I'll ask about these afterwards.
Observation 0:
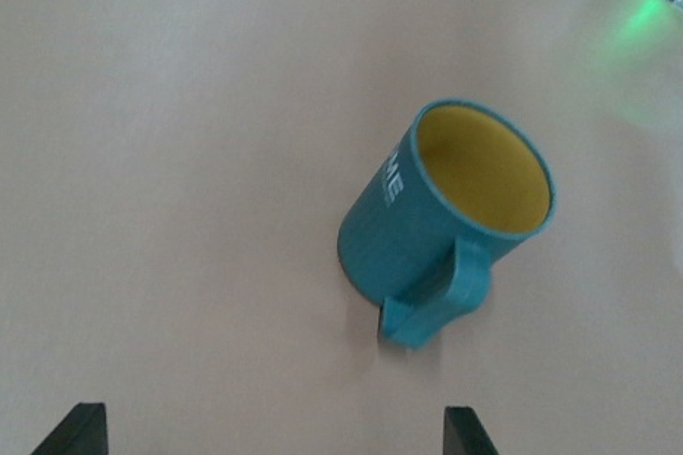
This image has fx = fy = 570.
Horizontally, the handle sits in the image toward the right.
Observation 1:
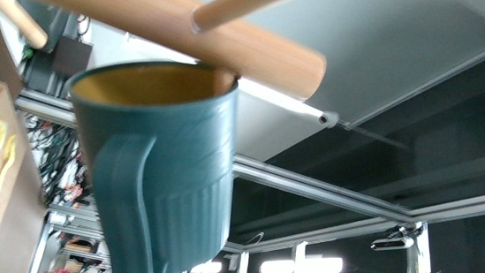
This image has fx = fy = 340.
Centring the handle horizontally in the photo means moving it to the right.
